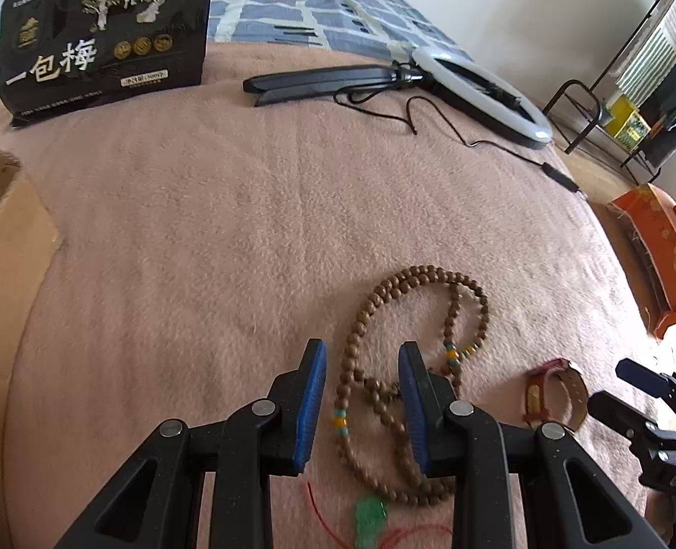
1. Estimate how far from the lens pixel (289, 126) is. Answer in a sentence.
Seen from the camera, pixel (289, 126) lies at a depth of 228 mm.
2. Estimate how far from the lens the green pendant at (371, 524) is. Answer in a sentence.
Seen from the camera, the green pendant at (371, 524) lies at a depth of 112 mm.
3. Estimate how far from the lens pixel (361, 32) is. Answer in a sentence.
Seen from the camera, pixel (361, 32) lies at a depth of 443 mm.
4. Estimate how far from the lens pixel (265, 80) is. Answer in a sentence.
Seen from the camera, pixel (265, 80) lies at a depth of 229 mm.
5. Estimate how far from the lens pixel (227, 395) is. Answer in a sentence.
Seen from the camera, pixel (227, 395) lies at a depth of 129 mm.
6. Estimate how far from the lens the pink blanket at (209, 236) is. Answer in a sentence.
Seen from the camera, the pink blanket at (209, 236) lies at a depth of 165 mm.
